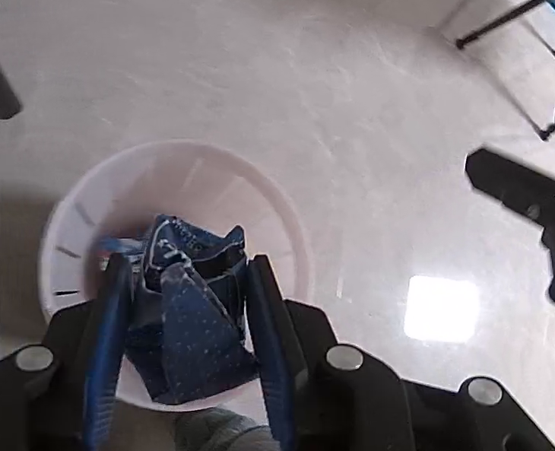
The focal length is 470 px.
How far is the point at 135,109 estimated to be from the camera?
94.3 cm

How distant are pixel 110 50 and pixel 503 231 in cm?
117.2

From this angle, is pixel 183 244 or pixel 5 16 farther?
pixel 5 16

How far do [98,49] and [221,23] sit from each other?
307 mm

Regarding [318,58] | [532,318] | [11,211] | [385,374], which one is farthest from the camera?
[532,318]

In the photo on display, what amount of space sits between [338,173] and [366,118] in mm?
176

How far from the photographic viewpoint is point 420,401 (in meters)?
0.081

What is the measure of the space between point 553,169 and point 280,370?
5.375 feet

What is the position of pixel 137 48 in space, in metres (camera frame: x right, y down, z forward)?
(-0.308, -0.399, 0.965)

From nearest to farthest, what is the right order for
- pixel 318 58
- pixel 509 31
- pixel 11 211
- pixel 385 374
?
1. pixel 385 374
2. pixel 11 211
3. pixel 318 58
4. pixel 509 31

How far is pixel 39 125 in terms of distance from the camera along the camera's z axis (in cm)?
86.3

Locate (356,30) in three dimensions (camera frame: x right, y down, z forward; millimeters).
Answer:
(234, -519, 1190)

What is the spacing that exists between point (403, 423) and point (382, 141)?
1.136 meters

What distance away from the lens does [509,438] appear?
0.211ft

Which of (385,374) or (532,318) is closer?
(385,374)

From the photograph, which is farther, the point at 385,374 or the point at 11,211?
the point at 11,211

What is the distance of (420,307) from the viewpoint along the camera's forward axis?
1129 mm

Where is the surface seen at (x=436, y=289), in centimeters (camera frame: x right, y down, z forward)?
(41.4, 17.0, 115.4)

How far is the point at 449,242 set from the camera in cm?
118.8

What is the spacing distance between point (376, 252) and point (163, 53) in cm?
68.1

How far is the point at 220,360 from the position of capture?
0.101 m

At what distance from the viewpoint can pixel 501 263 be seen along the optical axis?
1.252 m

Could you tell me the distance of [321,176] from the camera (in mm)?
1076
